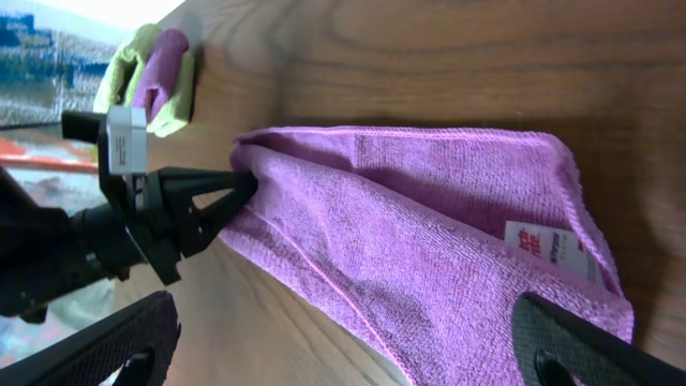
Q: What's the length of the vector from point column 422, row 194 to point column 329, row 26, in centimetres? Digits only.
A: 15.5
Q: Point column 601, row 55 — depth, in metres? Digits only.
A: 0.130
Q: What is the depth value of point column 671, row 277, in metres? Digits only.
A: 0.113
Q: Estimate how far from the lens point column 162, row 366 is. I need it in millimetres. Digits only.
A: 88
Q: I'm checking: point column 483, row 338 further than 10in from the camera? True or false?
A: false
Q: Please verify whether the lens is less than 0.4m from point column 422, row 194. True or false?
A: true
